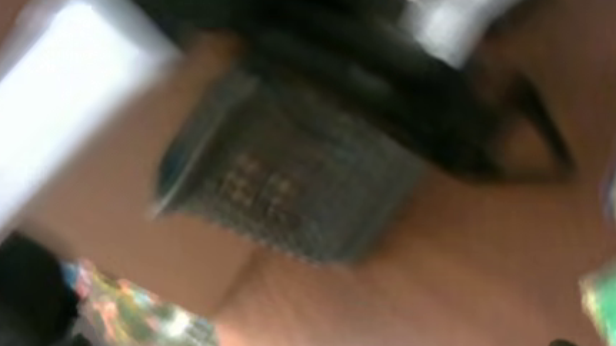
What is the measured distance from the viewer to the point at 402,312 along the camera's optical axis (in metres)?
0.515

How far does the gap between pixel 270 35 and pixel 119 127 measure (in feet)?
2.153

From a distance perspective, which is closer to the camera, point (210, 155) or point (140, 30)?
point (140, 30)

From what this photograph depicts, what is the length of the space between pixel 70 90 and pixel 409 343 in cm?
39.9

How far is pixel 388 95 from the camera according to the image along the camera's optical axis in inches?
10.82

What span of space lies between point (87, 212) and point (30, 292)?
60.1 cm

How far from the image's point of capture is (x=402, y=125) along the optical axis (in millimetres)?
270

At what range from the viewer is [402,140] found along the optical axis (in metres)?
0.274

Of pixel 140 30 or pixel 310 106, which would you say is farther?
pixel 310 106

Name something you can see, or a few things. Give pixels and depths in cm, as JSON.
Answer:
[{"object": "basket", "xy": [292, 180], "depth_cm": 59.0}]

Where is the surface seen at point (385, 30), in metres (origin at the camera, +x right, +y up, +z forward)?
(0.045, 0.083, 0.273)

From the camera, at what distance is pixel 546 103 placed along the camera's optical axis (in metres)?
0.498

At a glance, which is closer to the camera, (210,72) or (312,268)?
(312,268)

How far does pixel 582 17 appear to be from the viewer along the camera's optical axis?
51.9cm

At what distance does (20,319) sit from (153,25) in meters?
0.205

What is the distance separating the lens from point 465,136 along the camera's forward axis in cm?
25.2

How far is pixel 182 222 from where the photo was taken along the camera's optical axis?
36.02 inches

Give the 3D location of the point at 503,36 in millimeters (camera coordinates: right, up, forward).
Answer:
(264, 184, 624)
